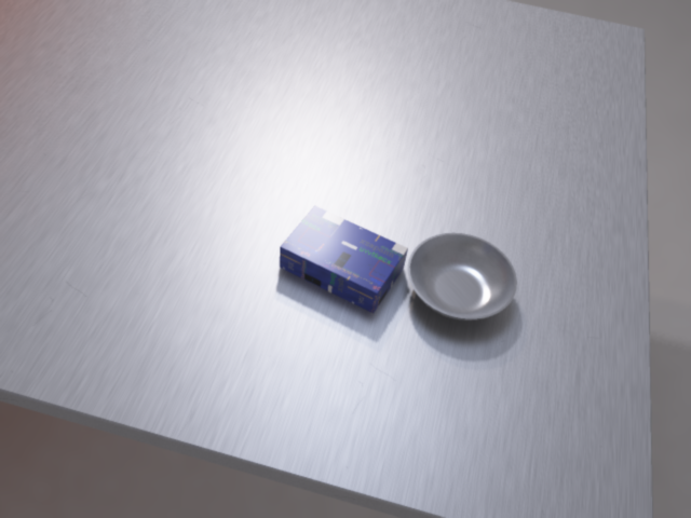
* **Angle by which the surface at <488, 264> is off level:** 45°
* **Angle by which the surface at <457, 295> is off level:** 0°
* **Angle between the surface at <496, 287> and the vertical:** 51°
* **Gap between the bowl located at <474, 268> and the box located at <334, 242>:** 5mm
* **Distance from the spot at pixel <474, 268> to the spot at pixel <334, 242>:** 187mm
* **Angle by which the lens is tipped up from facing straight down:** 40°
